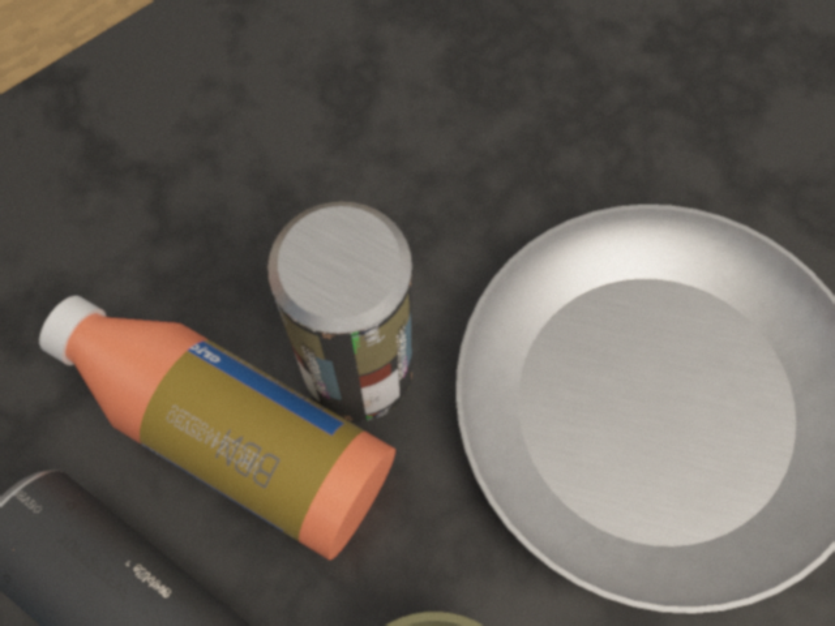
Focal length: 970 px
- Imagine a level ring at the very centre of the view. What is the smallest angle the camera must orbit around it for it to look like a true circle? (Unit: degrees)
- 21 degrees.
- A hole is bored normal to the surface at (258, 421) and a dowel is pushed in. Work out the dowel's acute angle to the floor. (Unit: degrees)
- 82 degrees.
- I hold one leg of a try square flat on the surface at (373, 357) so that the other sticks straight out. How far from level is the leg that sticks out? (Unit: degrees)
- 0 degrees.
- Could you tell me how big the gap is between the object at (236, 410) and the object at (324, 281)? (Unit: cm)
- 0.3 centimetres.
